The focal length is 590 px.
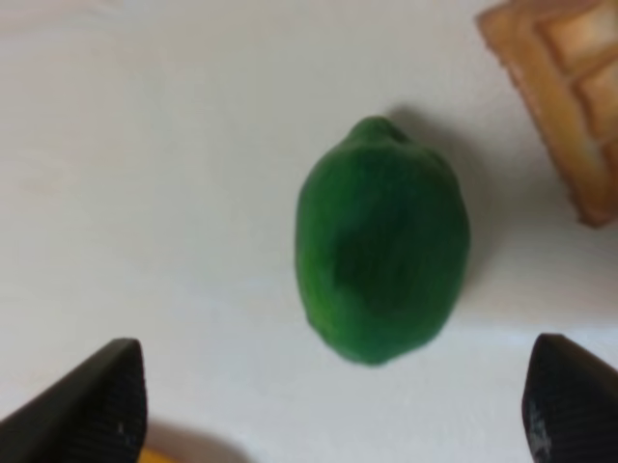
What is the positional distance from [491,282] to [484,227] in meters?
0.02

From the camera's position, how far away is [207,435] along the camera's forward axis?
0.24 meters

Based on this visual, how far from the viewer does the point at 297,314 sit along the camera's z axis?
0.736 feet

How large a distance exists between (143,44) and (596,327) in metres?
0.19

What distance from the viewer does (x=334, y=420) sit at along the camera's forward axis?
22.9 cm

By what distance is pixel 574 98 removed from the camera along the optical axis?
190 millimetres

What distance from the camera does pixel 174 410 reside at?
0.788ft

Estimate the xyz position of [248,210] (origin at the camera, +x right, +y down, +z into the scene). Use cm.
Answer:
(-2.3, -0.6, 22.4)

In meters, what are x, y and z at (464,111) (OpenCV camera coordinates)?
(0.054, -0.040, 0.204)

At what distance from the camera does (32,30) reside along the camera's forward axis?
22.7cm

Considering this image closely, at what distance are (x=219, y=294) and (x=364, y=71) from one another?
0.329 ft

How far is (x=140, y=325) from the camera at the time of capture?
0.781 ft

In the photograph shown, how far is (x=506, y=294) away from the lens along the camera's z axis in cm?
21.1

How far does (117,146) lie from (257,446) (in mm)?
131

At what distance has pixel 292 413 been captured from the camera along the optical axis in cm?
23.2

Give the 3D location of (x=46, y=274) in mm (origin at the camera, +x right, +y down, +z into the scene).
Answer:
(-107, 19, 244)

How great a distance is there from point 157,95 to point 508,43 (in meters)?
0.13

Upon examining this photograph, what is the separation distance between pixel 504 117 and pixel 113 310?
0.548 feet
